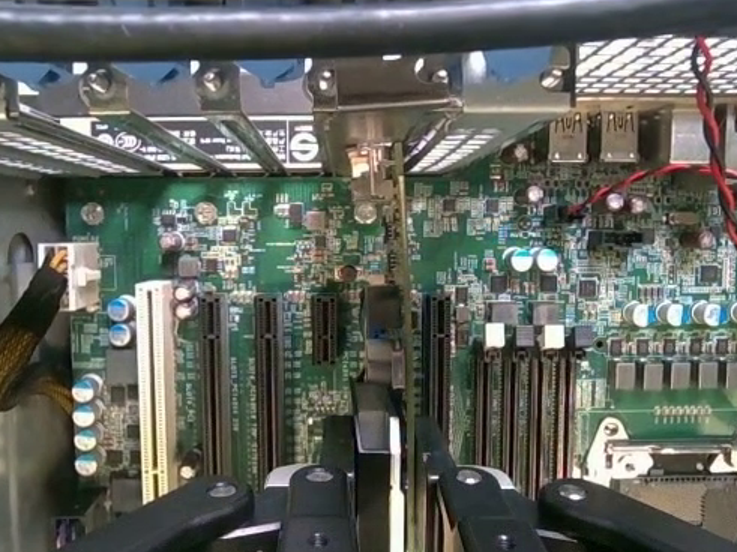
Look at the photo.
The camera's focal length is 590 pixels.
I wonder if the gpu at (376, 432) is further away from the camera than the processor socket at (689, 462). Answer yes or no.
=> No
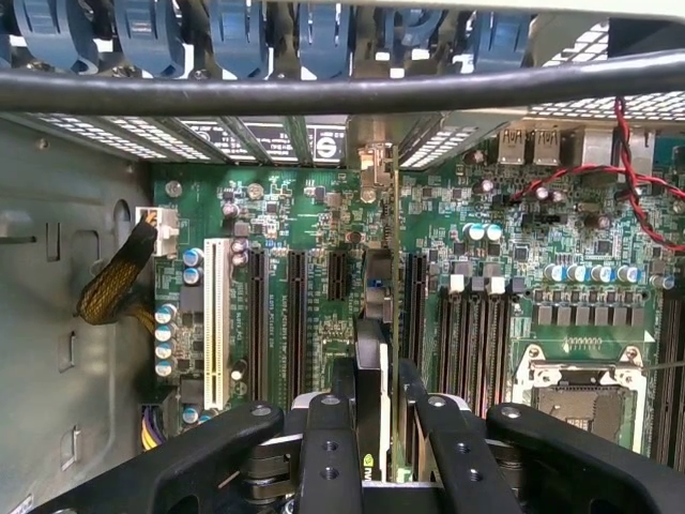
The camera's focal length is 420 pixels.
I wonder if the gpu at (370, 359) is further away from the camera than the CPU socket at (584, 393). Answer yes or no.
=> No
